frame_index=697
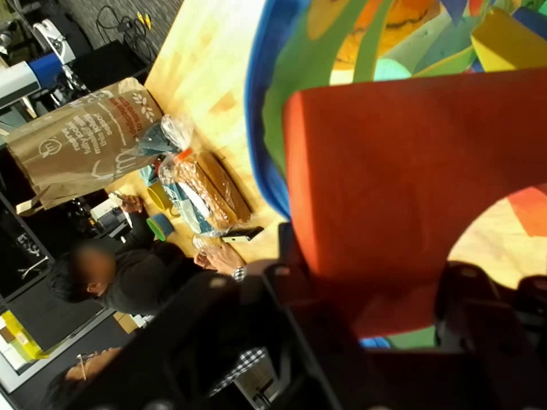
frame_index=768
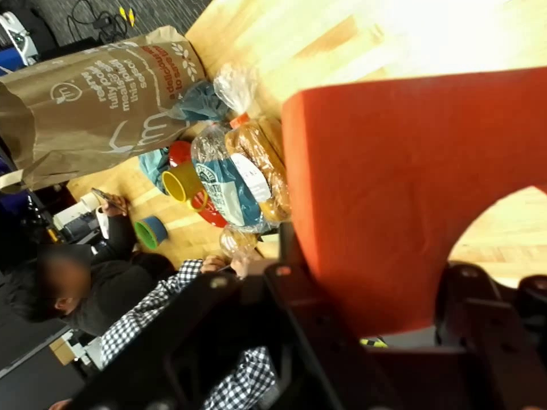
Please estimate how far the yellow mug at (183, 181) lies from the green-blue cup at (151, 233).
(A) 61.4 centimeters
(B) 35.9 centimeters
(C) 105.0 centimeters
(A) 61.4 centimeters
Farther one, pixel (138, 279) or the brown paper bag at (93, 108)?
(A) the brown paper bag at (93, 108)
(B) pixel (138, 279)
(B) pixel (138, 279)
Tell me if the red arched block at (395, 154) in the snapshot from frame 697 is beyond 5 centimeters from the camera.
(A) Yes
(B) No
(A) Yes
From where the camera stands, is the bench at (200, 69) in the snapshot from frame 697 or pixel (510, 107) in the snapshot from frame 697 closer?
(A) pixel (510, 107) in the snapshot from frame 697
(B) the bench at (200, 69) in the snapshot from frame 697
(A) pixel (510, 107) in the snapshot from frame 697
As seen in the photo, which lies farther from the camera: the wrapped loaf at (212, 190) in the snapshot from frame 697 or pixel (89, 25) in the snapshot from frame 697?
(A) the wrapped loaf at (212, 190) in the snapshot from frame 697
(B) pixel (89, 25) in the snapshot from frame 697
(B) pixel (89, 25) in the snapshot from frame 697
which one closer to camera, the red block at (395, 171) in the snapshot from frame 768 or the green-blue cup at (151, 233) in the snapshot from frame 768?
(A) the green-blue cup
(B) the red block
(B) the red block
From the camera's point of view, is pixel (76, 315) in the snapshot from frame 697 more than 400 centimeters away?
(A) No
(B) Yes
(A) No
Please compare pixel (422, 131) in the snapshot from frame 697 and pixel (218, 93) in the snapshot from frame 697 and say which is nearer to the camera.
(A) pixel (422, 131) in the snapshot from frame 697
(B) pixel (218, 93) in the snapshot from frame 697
(A) pixel (422, 131) in the snapshot from frame 697
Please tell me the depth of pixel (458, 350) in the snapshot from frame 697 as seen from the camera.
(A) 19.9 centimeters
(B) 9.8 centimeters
(B) 9.8 centimeters
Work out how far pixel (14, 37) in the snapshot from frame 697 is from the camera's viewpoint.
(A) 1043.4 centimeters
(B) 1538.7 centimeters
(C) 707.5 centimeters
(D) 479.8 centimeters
(D) 479.8 centimeters
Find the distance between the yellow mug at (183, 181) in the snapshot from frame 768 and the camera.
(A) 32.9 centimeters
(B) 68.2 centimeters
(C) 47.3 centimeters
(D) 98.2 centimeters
(D) 98.2 centimeters
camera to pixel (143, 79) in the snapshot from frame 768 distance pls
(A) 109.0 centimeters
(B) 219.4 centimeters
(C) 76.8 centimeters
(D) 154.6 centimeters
(C) 76.8 centimeters
